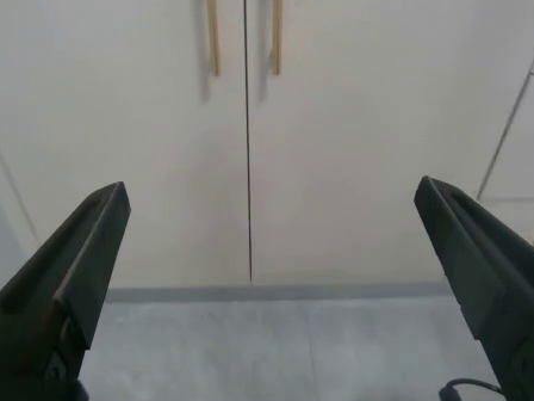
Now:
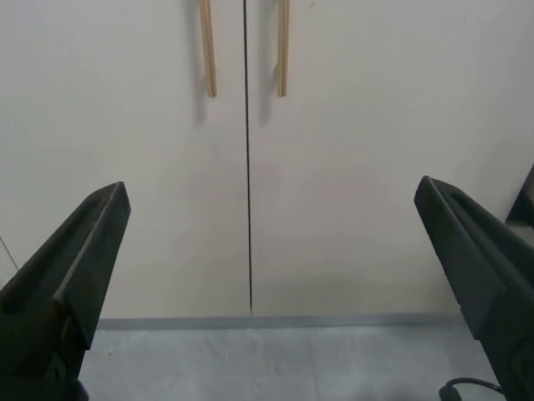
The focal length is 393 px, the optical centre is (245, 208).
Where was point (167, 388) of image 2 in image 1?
[173, 354]
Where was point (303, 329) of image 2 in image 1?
[299, 302]
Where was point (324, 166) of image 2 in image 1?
[315, 140]
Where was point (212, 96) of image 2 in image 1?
[216, 75]
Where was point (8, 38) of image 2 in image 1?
[40, 24]
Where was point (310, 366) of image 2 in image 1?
[306, 335]
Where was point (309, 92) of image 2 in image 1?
[300, 72]
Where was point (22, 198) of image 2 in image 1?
[45, 171]
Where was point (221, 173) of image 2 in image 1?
[223, 146]
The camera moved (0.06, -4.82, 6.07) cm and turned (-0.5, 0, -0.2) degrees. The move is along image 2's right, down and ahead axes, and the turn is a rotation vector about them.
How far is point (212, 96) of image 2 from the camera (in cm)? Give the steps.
Match in image 1: (216, 75)
Lens distortion: small
With the camera's turn undone = (216, 75) rotated by (0.5, 0, 0.2) degrees = (216, 71)
Parallax in y = 71 - 96 = -25 px
Pixels from centre = 71 - 208 = -137 px
Depth = (focal length × move down - pixels from centre × move ahead) / parallax = (393 × (-4.82) - (-137) × 6.07) / (-25) = (-1894.26 - (-831.59)) / (-25) = -1062.67 / (-25) = 42.5 cm
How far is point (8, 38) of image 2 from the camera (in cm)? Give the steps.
Match in image 1: (40, 24)
Lens distortion: small
With the camera's turn undone = (40, 24) rotated by (0.5, 0, 0.2) degrees = (40, 19)
Parallax in x = 40 - 8 = 32 px
Pixels from centre = 40 - 245 = -205 px
Depth = (focal length × move right - pixels from centre × move ahead) / parallax = (393 × 0.06 - (-205) × 6.07) / 32 = (23.58 - (-1244.35)) / 32 = 1267.93 / 32 = 39.6 cm
